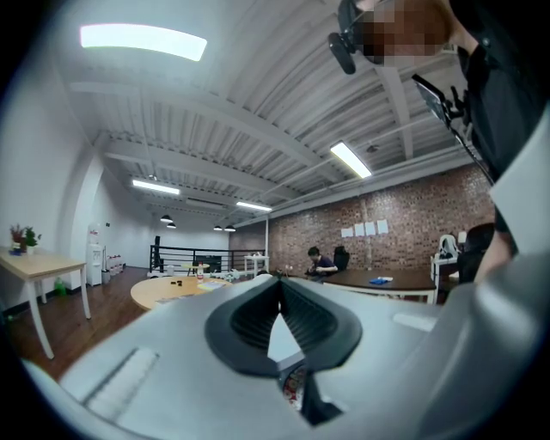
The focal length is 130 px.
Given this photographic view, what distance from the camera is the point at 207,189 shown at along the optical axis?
3.923m

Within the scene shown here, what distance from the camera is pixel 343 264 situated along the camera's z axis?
224.8cm

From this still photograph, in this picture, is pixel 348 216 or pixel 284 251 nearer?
pixel 348 216

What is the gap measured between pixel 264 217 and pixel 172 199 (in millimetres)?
3679

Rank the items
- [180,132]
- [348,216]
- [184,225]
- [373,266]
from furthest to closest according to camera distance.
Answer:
[184,225], [348,216], [373,266], [180,132]

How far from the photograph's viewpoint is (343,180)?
302.0cm

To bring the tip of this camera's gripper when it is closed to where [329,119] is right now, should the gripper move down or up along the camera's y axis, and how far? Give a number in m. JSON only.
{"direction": "up", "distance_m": 1.455}

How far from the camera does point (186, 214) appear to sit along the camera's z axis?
4.351m

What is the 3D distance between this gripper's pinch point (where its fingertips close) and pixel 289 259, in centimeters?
447.5

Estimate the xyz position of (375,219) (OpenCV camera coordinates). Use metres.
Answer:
(2.238, 0.116, 2.534)

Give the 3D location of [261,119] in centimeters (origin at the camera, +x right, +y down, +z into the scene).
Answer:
(-20.3, -134.1, 160.3)

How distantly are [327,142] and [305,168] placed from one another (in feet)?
2.982

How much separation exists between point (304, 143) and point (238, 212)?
382.9 cm

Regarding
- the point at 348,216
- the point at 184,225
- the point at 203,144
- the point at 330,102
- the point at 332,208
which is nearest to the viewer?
the point at 330,102

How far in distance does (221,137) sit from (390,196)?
3598 millimetres

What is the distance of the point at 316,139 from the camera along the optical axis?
2.024 meters

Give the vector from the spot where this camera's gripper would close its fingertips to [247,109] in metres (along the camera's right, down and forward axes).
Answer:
(-0.402, -1.483, 1.360)

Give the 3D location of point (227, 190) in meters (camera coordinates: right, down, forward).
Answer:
(-1.577, -0.783, 4.032)

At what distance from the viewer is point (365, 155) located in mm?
2270

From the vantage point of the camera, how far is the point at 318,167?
2.367 meters

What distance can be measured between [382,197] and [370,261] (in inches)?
58.04

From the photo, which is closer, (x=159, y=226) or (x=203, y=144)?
(x=203, y=144)

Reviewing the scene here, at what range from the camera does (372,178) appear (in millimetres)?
2408

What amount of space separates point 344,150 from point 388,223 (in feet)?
6.659

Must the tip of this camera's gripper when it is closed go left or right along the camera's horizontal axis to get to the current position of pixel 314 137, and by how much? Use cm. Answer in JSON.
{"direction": "right", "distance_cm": 63.3}

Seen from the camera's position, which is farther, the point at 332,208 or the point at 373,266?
the point at 332,208

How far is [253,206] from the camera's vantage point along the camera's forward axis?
3838 mm
